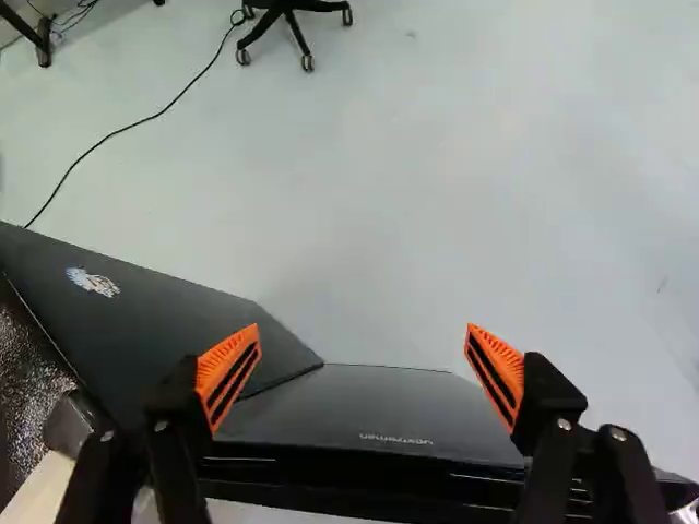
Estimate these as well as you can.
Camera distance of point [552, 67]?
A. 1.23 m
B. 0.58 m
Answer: A. 1.23 m
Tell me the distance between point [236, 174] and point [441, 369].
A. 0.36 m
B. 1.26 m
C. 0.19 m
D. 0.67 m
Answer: B. 1.26 m
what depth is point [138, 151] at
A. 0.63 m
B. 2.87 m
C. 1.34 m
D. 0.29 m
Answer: C. 1.34 m
